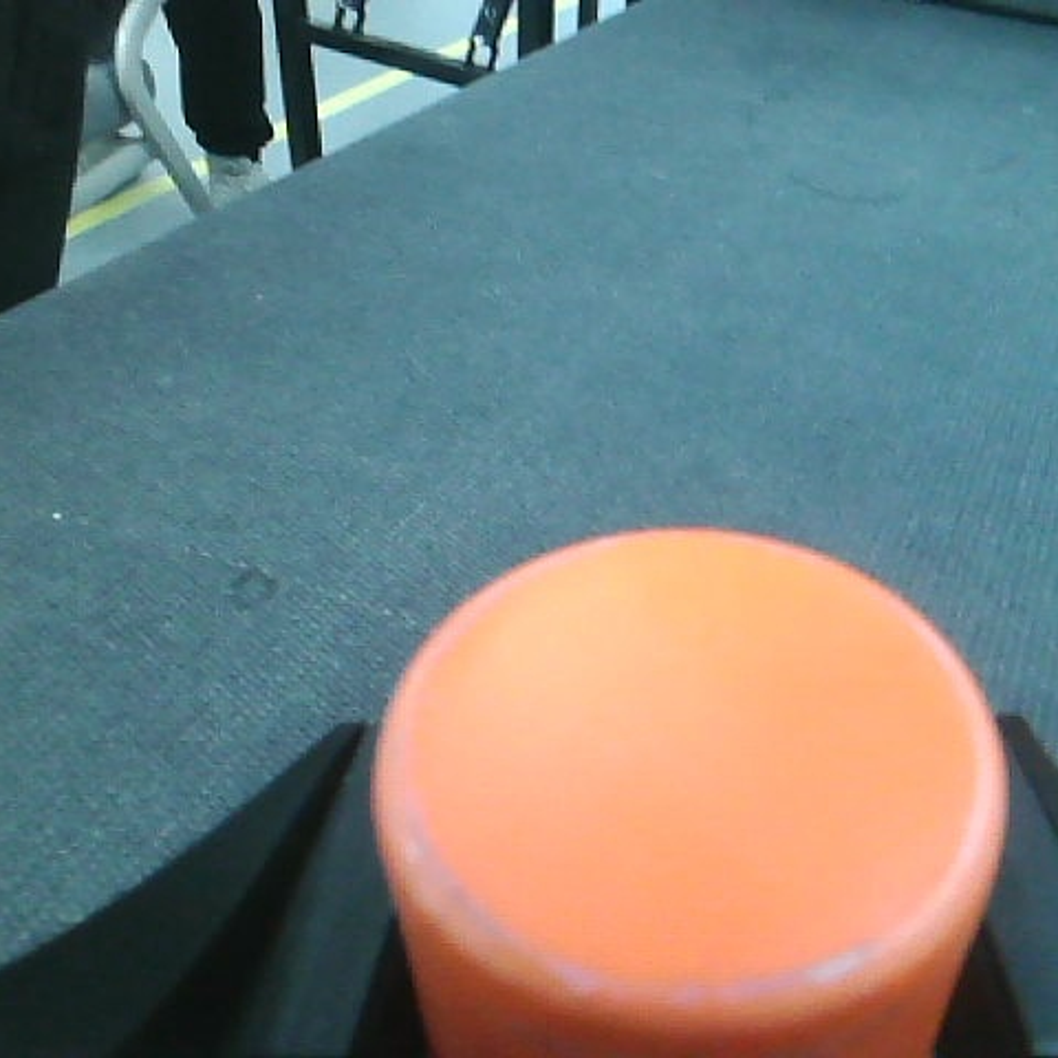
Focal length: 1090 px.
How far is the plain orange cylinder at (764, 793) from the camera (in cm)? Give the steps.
Real span ≈ 4.2 cm
Edges: (375, 793), (1003, 793)
Span in the image = 1003 - 375 = 628 px
Distance from the camera = focal length × real span / span in the image = 1090 × 4.2 / 628 = 7.3 cm
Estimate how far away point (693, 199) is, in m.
0.41
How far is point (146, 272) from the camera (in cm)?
32.6
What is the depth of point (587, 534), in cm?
25.4
